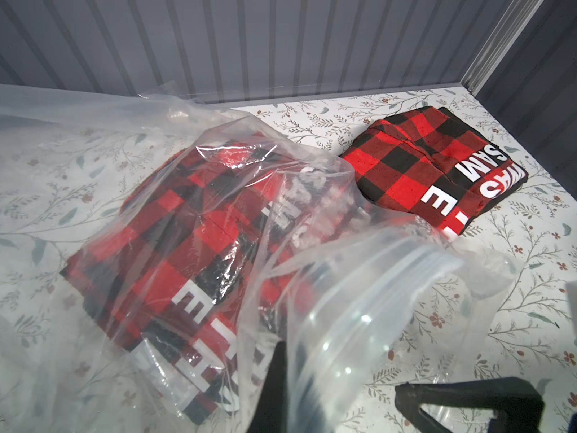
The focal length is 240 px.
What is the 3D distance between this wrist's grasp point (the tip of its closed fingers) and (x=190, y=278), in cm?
17.3

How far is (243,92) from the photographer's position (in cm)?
51.6

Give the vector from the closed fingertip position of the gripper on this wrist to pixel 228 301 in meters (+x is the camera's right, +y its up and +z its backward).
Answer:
(-0.059, -0.029, -0.144)

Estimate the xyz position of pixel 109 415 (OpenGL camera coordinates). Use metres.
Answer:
(-0.180, -0.187, -0.243)

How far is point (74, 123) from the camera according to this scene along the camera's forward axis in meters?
0.436

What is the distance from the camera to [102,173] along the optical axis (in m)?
0.392

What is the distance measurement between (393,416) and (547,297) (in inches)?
11.19

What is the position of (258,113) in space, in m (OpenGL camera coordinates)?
(-0.062, 0.200, -0.499)

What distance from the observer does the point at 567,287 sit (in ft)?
1.165

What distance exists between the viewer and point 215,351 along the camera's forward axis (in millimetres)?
227

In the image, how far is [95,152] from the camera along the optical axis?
412 millimetres

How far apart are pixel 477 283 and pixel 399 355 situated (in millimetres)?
163

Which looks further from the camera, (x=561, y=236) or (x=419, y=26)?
(x=419, y=26)

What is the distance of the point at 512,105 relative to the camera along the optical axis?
574 millimetres

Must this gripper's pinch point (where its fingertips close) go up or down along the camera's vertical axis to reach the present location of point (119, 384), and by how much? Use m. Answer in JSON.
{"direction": "down", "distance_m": 0.116}

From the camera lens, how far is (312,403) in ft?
0.216

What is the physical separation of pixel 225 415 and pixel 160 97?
51.1cm

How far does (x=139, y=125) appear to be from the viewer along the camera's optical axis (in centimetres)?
45.0

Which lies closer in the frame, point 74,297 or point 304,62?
point 74,297

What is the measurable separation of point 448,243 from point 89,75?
630 millimetres

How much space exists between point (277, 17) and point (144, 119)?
301 mm

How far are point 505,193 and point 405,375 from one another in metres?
0.312

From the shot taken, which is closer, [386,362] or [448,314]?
[386,362]

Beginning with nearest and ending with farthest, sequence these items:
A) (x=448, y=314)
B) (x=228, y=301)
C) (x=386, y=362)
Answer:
(x=228, y=301) < (x=386, y=362) < (x=448, y=314)

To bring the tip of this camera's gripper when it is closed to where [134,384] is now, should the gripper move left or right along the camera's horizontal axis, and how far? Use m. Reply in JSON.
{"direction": "left", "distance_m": 0.163}

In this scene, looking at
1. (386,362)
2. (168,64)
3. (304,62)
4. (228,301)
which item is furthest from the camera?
(304,62)

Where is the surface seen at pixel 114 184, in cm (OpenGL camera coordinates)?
(-27.5, 4.7, -38.3)
